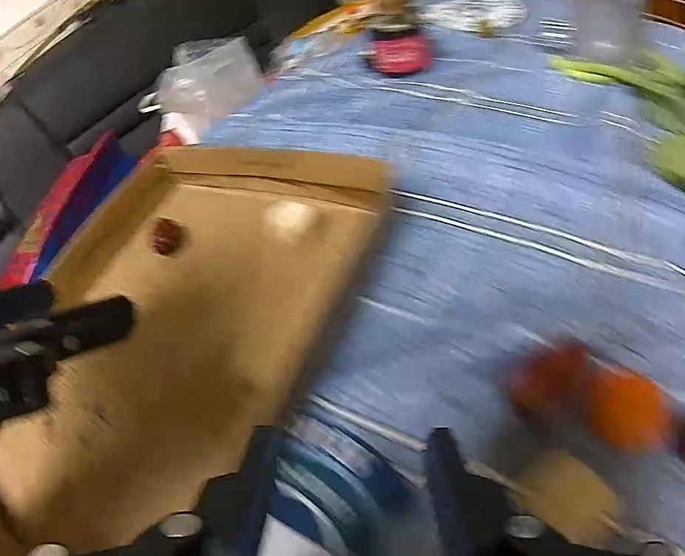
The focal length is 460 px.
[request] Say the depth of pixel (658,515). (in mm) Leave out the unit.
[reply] 135
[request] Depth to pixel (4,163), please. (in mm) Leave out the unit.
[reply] 828
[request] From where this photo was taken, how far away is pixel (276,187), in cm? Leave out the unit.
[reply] 31.6
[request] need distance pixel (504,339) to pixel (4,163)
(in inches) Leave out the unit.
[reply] 43.7
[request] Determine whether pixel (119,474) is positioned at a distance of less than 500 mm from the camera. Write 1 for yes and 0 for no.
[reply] 1
